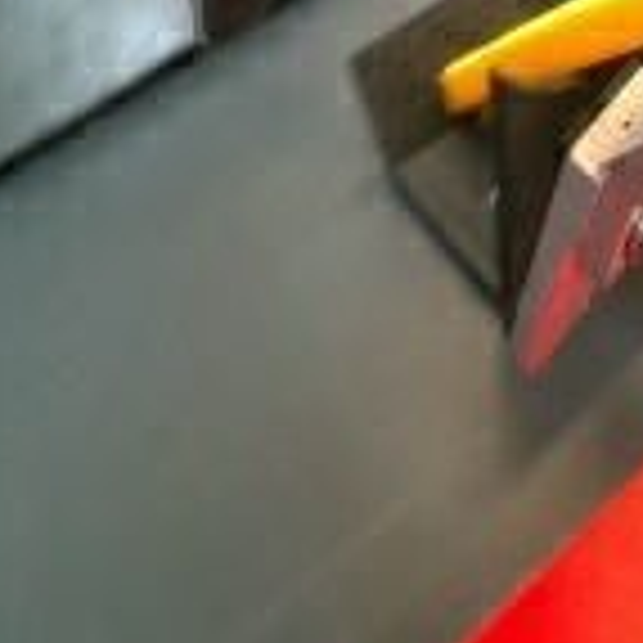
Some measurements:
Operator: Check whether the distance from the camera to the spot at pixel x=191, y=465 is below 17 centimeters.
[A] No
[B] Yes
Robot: [A] No
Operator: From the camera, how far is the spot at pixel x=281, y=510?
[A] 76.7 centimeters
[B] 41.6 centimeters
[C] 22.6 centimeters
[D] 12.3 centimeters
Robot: [C] 22.6 centimeters
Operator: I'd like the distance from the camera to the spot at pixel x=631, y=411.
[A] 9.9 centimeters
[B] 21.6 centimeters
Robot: [B] 21.6 centimeters
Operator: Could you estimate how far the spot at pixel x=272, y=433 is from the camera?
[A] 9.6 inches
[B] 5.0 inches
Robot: [A] 9.6 inches
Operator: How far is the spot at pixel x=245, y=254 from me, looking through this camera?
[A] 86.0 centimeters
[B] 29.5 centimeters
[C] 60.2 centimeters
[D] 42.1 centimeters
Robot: [B] 29.5 centimeters
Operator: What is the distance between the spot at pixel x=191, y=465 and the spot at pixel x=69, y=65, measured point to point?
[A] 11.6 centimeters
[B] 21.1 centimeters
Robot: [B] 21.1 centimeters
